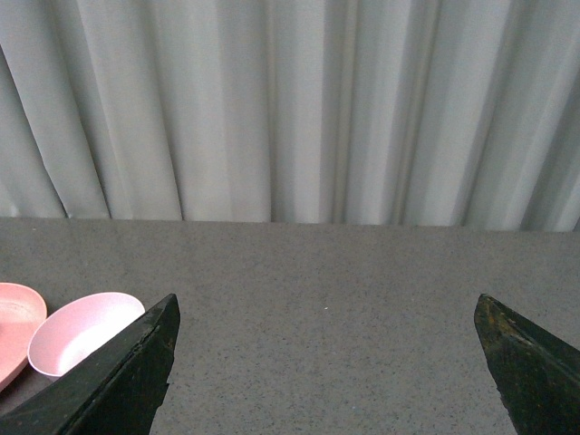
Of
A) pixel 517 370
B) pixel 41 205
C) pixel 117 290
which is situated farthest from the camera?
pixel 41 205

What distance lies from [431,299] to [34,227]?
0.733 metres

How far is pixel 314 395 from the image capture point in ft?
1.279

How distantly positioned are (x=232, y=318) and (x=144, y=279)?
17.0cm

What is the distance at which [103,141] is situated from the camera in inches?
25.04

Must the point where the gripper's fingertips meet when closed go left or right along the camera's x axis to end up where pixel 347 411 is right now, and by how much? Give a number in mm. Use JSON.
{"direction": "right", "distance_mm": 52}

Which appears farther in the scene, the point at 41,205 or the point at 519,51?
the point at 41,205

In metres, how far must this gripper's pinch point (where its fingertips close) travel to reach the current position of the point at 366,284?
0.468

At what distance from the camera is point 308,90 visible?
0.578m

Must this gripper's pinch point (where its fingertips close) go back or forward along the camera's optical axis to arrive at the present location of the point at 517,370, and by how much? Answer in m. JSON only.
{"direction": "back", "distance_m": 0.018}

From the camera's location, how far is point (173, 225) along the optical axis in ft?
2.304

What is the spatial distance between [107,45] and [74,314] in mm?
384

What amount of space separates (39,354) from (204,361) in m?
0.179

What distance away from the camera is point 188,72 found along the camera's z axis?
57.1 cm

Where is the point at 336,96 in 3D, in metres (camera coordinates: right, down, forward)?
(0.078, -0.211, 0.606)

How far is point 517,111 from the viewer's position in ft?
2.035

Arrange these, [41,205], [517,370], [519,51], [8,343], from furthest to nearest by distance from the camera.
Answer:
[41,205] > [519,51] > [8,343] > [517,370]

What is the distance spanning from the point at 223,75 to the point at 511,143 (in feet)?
1.694

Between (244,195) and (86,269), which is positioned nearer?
(86,269)

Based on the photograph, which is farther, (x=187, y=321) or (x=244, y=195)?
(x=244, y=195)

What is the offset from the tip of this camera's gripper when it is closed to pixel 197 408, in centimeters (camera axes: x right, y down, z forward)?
(-10.6, 17.4, 27.7)

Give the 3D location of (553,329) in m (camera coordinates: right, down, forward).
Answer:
(0.348, 0.143, 0.473)

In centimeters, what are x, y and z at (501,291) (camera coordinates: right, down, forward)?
(31.6, 10.4, 53.6)

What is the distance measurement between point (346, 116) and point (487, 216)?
1.176 ft

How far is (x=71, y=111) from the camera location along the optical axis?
1.969ft

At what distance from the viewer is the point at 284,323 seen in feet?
1.578

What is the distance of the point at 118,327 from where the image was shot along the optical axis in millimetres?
458
